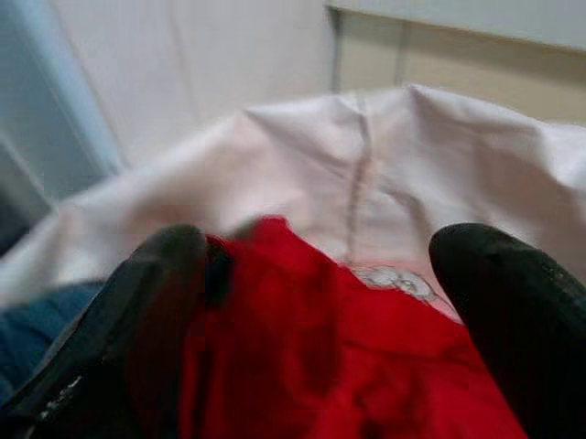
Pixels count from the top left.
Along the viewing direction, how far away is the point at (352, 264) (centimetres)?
29.6
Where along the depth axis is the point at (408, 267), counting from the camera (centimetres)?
27.7
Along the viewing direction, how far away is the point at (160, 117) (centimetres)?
20.6
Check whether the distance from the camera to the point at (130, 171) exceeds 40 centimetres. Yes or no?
No
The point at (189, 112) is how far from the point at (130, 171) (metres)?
0.053
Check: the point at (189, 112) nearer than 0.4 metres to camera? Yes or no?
Yes
